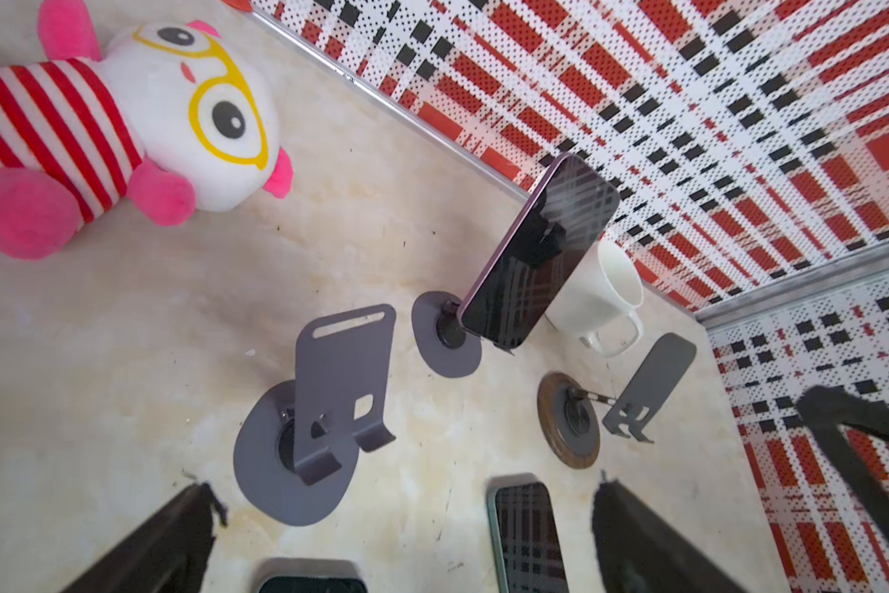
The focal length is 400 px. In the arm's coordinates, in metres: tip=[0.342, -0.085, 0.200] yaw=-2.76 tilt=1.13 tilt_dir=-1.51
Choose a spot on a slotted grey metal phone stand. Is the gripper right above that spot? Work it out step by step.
Slotted grey metal phone stand: pixel (301, 437)
Spot straight below the gripper: (216, 539)
Gap right in the image ≈ 0.017 m
Gap up in the image ≈ 0.040 m
Image right, in the arm's axes = (cos(yaw), sin(yaw)) = (cos(-2.76), sin(-2.76)) = (-0.928, -0.372)
Image up, in the arm's axes = (-sin(yaw), cos(yaw)) = (0.372, -0.928)
Move = gap right × image right + gap up × image up = 0.017 × (-0.928, -0.372) + 0.040 × (0.372, -0.928) = (-0.001, -0.043) m
New position = tip + move = (0.342, -0.085) + (-0.001, -0.043) = (0.341, -0.128) m
Distance to move = √((-0.001)² + (-0.043)²) = 0.043 m
Lined up (within 0.02 m)? 0.043 ≥ 0.02, so no
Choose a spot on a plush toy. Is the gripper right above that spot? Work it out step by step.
Plush toy: pixel (152, 124)
Spot straight below the gripper: (216, 539)
Gap right in the image ≈ -0.095 m
Gap up in the image ≈ 0.191 m
Image right, in the arm's axes = (cos(yaw), sin(yaw)) = (cos(-2.76), sin(-2.76)) = (-0.928, -0.372)
Image up, in the arm's axes = (-sin(yaw), cos(yaw)) = (0.372, -0.928)
Move = gap right × image right + gap up × image up = -0.095 × (-0.928, -0.372) + 0.191 × (0.372, -0.928) = (0.159, -0.142) m
New position = tip + move = (0.342, -0.085) + (0.159, -0.142) = (0.501, -0.227) m
Distance to move = √(0.159² + (-0.142)²) = 0.213 m
Lined up (within 0.02 m)? 0.213 ≥ 0.02, so no
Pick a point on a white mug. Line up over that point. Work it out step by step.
White mug: pixel (602, 292)
Spot straight below the gripper: (216, 539)
Gap right in the image ≈ 0.330 m
Gap up in the image ≈ 0.212 m
Image right, in the arm's axes = (cos(yaw), sin(yaw)) = (cos(-2.76), sin(-2.76)) = (-0.928, -0.372)
Image up, in the arm's axes = (-sin(yaw), cos(yaw)) = (0.372, -0.928)
Move = gap right × image right + gap up × image up = 0.330 × (-0.928, -0.372) + 0.212 × (0.372, -0.928) = (-0.227, -0.319) m
New position = tip + move = (0.342, -0.085) + (-0.227, -0.319) = (0.115, -0.404) m
Distance to move = √((-0.227)² + (-0.319)²) = 0.392 m
Lined up already (within 0.02 m)? 0.392 ≥ 0.02, so no
